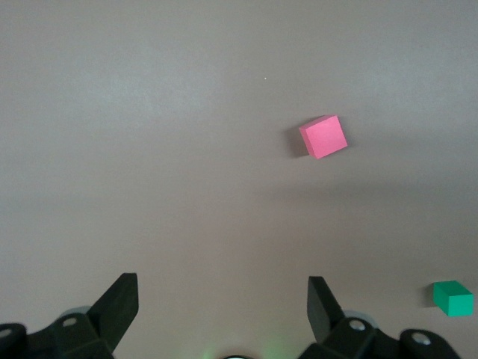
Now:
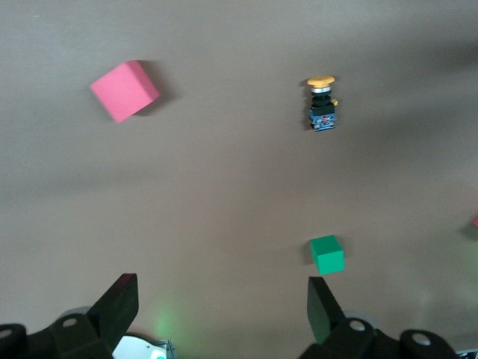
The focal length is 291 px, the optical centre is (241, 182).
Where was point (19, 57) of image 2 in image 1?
[241, 105]
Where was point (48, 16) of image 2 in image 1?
[272, 79]
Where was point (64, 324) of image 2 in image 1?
on the gripper
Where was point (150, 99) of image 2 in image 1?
[343, 145]
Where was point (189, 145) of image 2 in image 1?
[348, 184]
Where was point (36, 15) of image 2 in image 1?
[264, 78]
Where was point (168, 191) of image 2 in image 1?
[321, 222]
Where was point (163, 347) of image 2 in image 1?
out of view
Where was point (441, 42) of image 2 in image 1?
out of view
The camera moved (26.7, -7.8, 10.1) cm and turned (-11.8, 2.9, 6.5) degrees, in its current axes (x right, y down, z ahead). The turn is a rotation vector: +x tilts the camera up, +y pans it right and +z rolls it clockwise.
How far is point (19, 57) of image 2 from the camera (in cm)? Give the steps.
Same point in image 1: (241, 105)
Lens distortion: small
With the camera's turn undone = (241, 105) rotated by (11.8, -2.9, -6.5) degrees = (213, 37)
Shift in x = 213 - 19 = 194 px
Pixels from centre = 213 - 241 = -28 px
Depth = (focal length * move right - pixels from centre * move ahead) / shift = (291 * 26.7 - (-28) * 10.1) / 194 = (7769.7 - (-282.8)) / 194 = 8052.5 / 194 = 41.5 cm
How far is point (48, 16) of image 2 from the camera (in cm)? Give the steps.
Same point in image 1: (272, 79)
Lens distortion: small
With the camera's turn undone = (272, 79) rotated by (11.8, -2.9, -6.5) degrees = (243, 3)
Shift in x = 243 - 48 = 195 px
Pixels from centre = 243 - 241 = 2 px
Depth = (focal length * move right - pixels from centre * move ahead) / shift = (291 * 26.7 - 2 * 10.1) / 195 = (7769.7 - 20.2) / 195 = 7749.5 / 195 = 39.7 cm
